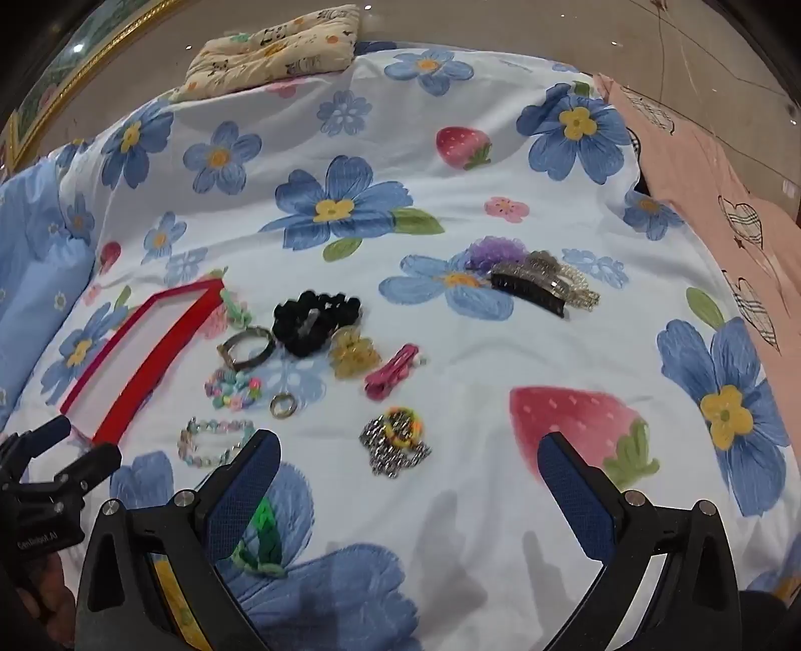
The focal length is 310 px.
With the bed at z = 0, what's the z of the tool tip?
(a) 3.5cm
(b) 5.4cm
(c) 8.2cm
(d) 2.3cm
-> b
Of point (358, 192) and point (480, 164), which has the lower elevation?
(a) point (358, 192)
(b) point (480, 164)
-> a
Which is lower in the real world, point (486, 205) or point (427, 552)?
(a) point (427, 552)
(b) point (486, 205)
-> a
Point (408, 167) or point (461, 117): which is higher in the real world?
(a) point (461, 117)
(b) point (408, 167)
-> a
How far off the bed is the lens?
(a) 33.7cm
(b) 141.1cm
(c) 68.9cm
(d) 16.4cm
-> d
